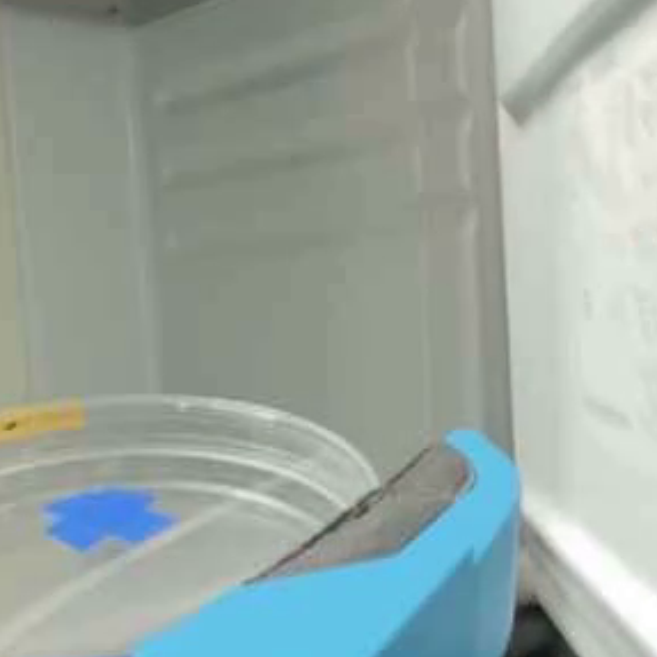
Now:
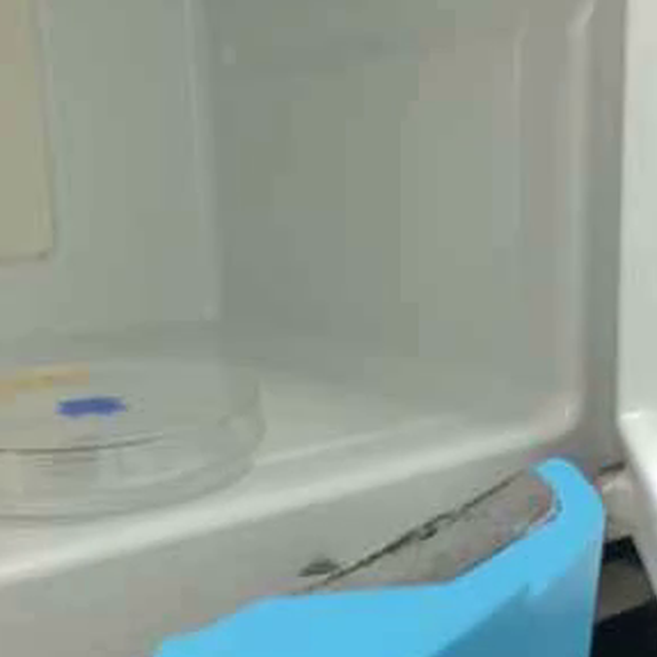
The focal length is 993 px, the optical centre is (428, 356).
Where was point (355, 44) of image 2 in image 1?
[290, 237]
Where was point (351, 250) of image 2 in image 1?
[291, 393]
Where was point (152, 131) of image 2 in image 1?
[106, 304]
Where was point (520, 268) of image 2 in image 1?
[434, 399]
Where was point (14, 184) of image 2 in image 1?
out of view
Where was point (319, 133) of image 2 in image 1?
[260, 303]
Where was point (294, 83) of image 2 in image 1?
[236, 265]
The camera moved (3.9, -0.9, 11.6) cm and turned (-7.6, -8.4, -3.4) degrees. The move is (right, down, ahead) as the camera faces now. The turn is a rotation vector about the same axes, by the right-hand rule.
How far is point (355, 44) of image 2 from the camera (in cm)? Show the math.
Match in image 1: (290, 237)
Lens distortion: small
Without the rotation = (290, 237) rotated by (7.6, 8.4, 3.4) degrees = (446, 98)
Parallax in x = 446 - 355 = 91 px
Pixels from centre = 446 - 428 = 18 px
Depth = (focal length · move right - pixels from centre · move ahead) / parallax = (993 · 3.9 - 18 · 11.6) / 91 = (3872.7 - 208.8) / 91 = 3663.9 / 91 = 40.3 cm
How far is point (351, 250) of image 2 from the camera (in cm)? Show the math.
Match in image 1: (291, 393)
Lens distortion: small
Without the rotation = (291, 393) rotated by (7.6, 8.4, 3.4) degrees = (439, 257)
Parallax in x = 439 - 351 = 88 px
Pixels from centre = 439 - 428 = 11 px
Depth = (focal length · move right - pixels from centre · move ahead) / parallax = (993 · 3.9 - 11 · 11.6) / 88 = (3872.7 - 127.6) / 88 = 3745.1 / 88 = 42.6 cm
